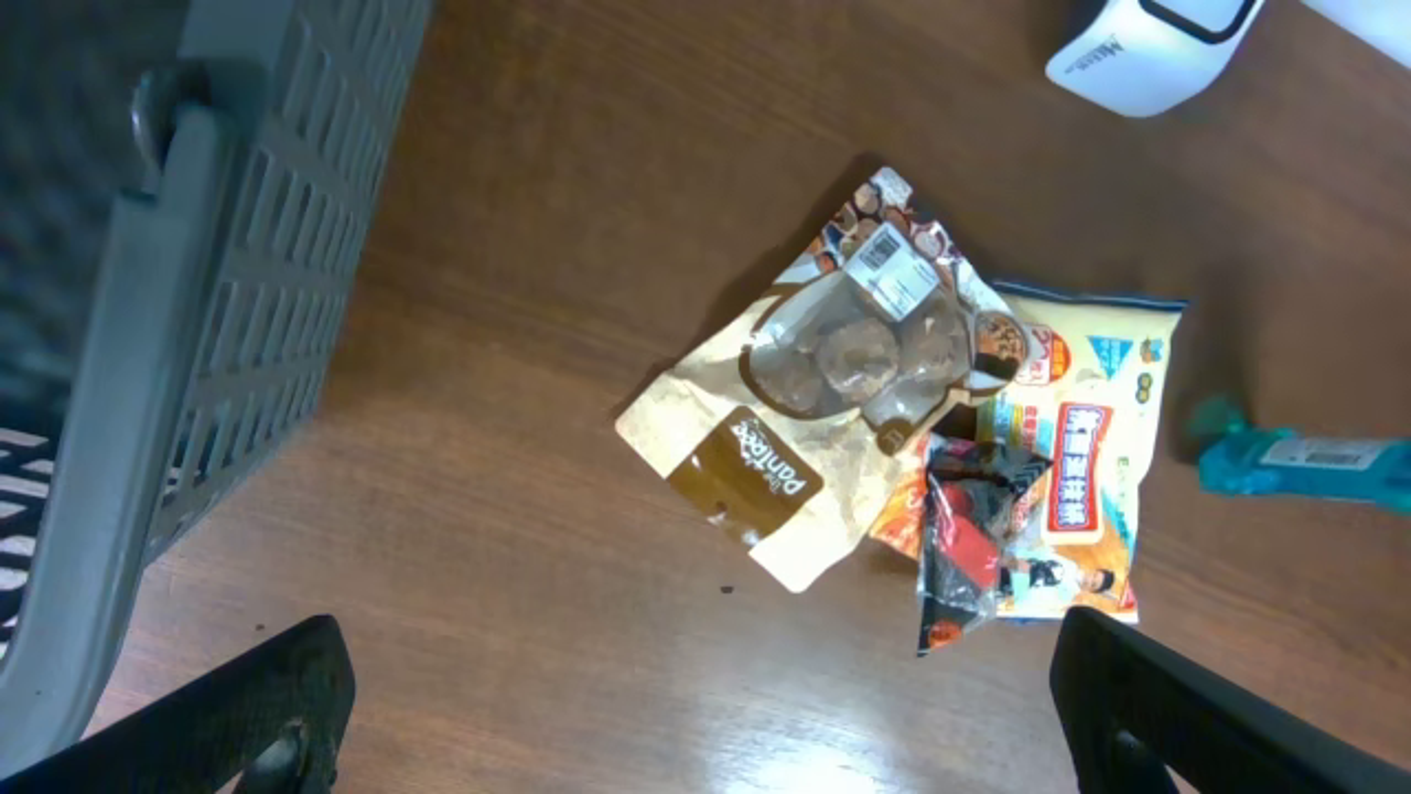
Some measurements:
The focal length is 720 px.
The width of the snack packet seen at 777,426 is 13.9 cm.
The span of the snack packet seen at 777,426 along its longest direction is 22.2 cm.
